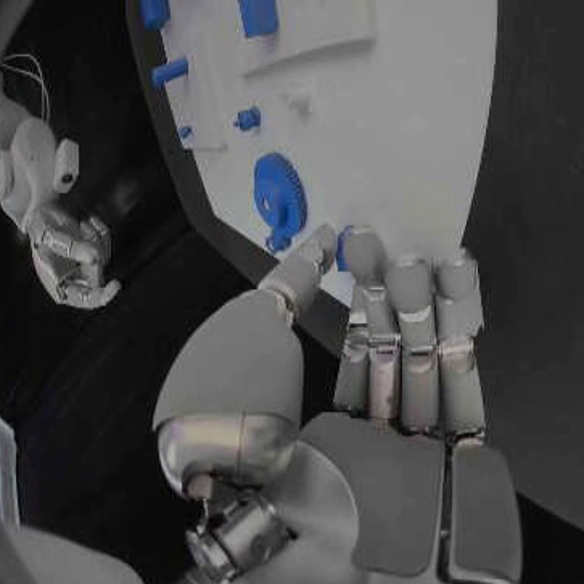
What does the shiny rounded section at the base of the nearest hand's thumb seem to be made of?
Metal
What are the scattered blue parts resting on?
A pale tabletop
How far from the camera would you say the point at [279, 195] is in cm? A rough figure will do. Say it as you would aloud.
Fifteen centimetres
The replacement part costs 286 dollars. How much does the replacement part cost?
286 dollars
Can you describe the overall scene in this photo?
A grey robotic hand with jointed fingers reaches over a pale tabletop where several blue parts are laid out. Another robotic hand is visible at the left against a dark background.
